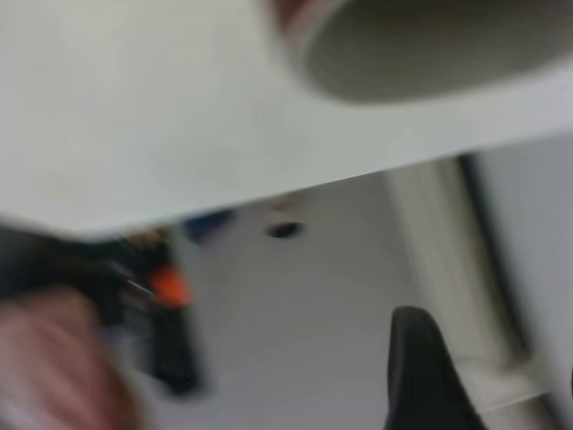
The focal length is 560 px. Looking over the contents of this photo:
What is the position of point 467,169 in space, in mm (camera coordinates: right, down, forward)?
(349, -87, 1082)

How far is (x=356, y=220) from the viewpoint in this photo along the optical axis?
1.36 m

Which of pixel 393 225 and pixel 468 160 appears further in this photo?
pixel 393 225

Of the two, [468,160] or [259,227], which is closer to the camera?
[468,160]

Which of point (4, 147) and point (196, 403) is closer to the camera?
point (4, 147)

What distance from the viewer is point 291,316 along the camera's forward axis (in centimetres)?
136.8

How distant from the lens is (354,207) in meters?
1.37

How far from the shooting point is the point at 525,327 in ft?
3.40

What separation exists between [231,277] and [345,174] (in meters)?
0.90

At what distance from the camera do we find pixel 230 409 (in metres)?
1.38

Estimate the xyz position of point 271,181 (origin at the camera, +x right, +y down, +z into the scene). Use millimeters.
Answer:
(-13, -31, 516)

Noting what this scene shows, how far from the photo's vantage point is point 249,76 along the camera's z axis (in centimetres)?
32.0

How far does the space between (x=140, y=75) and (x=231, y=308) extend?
3.726ft

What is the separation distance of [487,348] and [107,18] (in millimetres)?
945

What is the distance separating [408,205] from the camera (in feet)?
3.62

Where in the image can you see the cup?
(434, 40)

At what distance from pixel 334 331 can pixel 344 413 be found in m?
0.19

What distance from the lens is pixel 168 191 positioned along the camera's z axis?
48.2 cm
